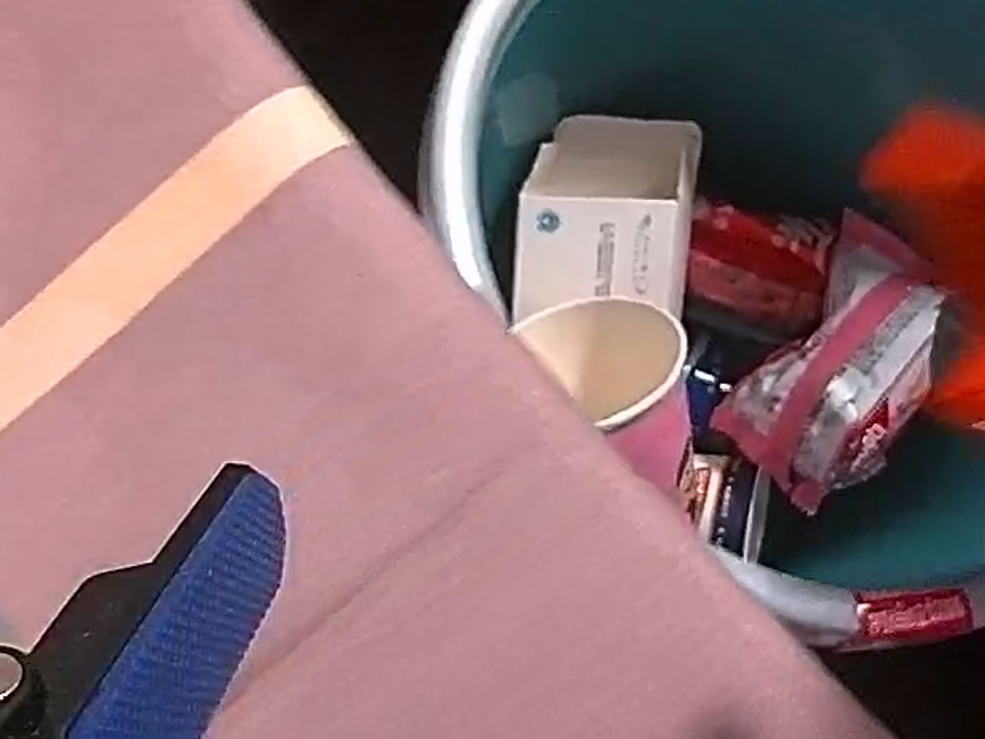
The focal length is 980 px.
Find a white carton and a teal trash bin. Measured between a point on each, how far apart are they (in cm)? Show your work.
White carton: pixel (606, 199), depth ≈ 36.2 cm
Teal trash bin: pixel (782, 5), depth ≈ 34.1 cm
Gap across the image ≈ 9.4 cm
Depth gap = 36.2 - 34.1 = 2.1 cm
Distance = √(gap across the image² + depth gap²) = √(9.4² + 2.1²) = 9.6 cm
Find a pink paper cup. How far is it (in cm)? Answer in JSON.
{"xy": [616, 356], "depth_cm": 34.7}
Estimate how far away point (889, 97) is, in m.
0.37
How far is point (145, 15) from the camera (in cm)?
16.8
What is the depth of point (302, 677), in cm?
13.0
